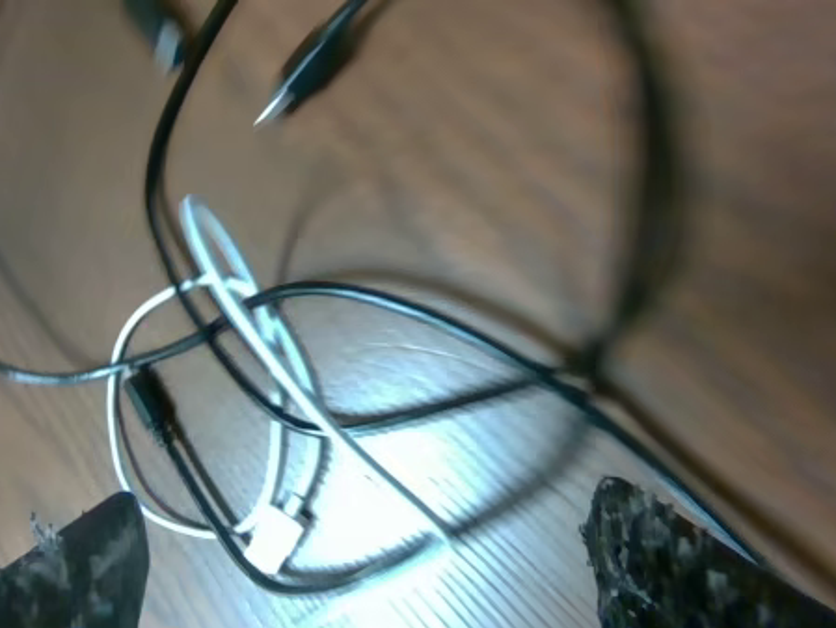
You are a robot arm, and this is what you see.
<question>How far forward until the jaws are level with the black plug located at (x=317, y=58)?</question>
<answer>5.3 in</answer>
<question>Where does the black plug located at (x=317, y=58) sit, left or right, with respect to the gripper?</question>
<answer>Left</answer>
